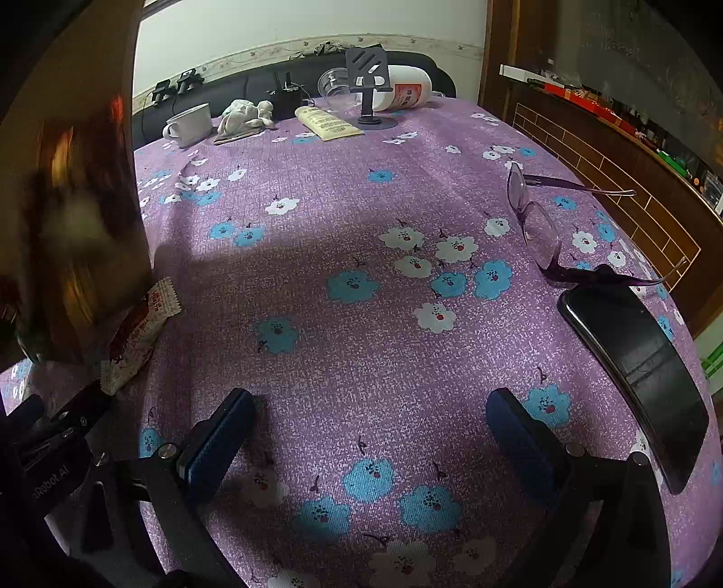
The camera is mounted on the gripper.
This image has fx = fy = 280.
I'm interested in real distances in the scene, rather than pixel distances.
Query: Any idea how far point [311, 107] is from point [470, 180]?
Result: Close to 28.6 cm.
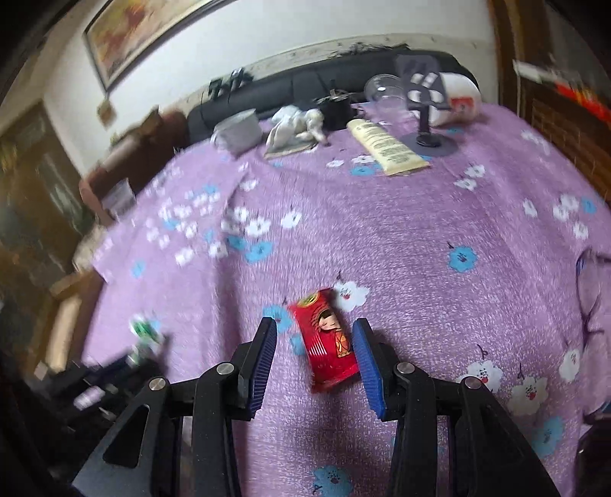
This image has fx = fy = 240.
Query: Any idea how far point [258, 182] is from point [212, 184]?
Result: Close to 11.1 cm.
